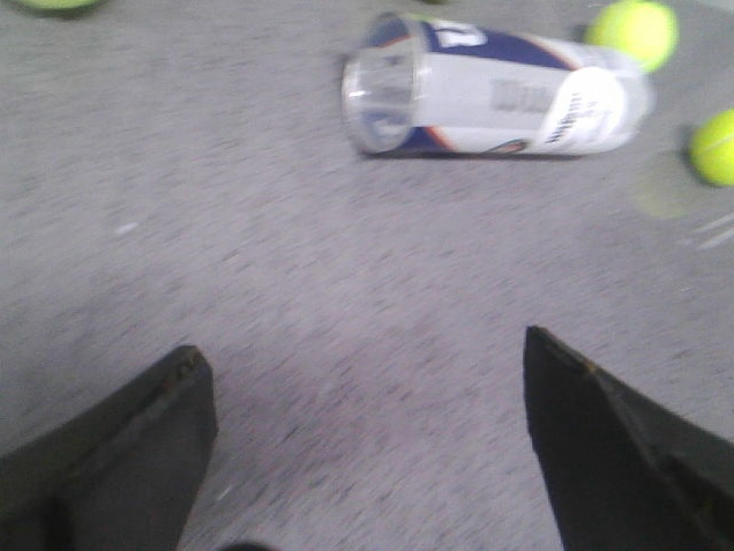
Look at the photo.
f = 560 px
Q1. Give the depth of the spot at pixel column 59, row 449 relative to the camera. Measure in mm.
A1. Approximately 74 mm.

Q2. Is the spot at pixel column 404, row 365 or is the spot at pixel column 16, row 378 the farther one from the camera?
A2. Probably the spot at pixel column 404, row 365.

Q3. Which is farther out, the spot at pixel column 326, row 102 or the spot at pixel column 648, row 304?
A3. The spot at pixel column 648, row 304.

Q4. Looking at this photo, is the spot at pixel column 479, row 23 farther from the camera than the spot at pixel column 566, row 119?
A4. yes

